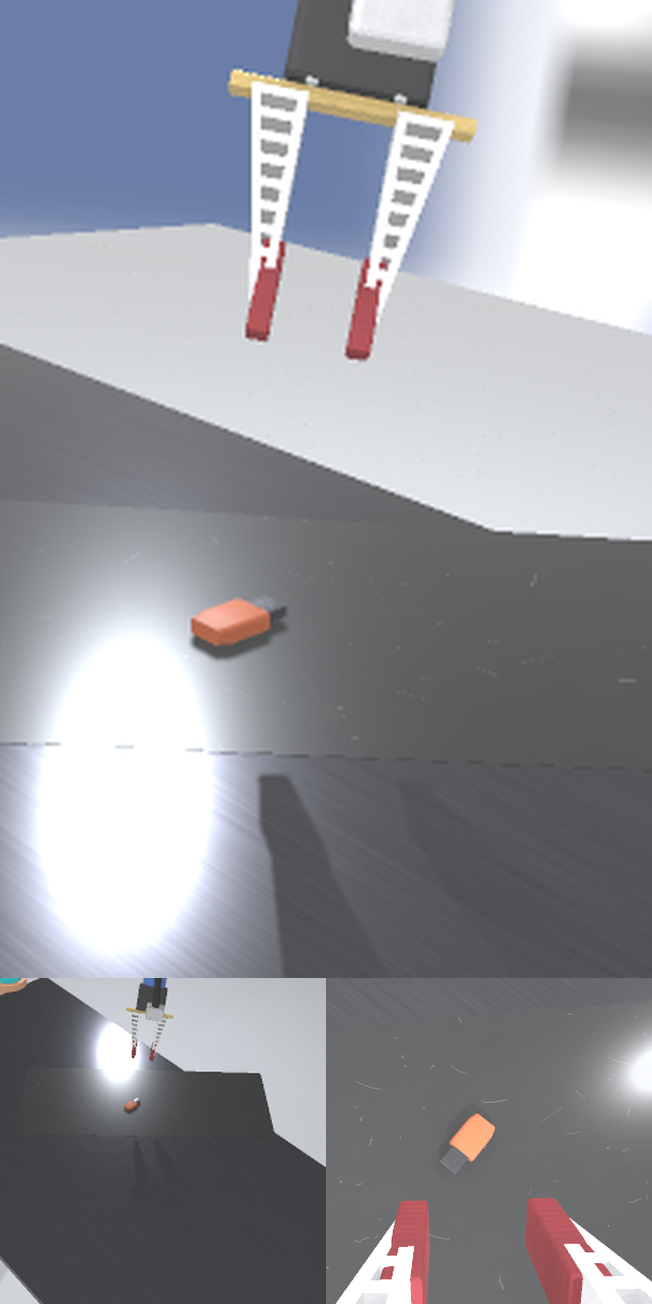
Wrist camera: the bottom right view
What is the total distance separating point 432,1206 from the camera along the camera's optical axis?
0.20 m

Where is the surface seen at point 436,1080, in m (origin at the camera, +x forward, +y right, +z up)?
(0.214, -0.034, 0.039)

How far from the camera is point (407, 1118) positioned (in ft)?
0.67

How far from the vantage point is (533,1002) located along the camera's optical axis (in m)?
0.24

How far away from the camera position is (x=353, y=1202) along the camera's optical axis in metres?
0.19

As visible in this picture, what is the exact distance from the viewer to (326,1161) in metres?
0.19

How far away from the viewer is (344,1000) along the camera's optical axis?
0.21 meters

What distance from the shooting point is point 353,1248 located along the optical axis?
186mm

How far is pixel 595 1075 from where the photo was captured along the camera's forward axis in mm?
239

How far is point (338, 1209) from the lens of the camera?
7.37 inches
